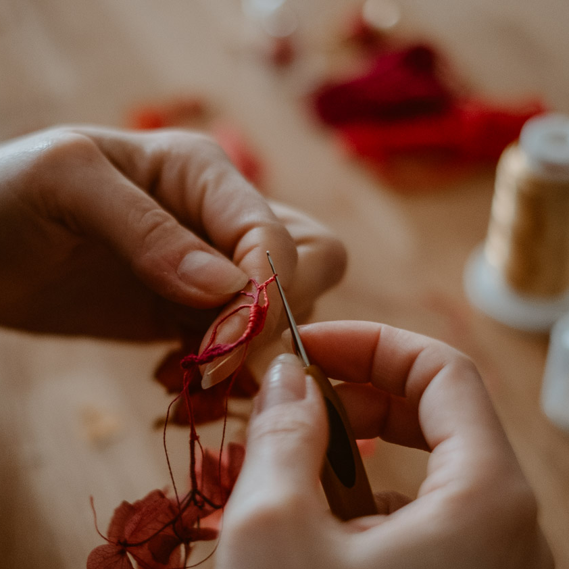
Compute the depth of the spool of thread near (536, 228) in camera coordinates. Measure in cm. 31.6
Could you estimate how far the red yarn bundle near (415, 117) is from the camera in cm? 41.7
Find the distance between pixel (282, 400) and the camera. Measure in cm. 18.4
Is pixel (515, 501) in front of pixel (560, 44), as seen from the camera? Yes.
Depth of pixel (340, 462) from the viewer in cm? 18.9
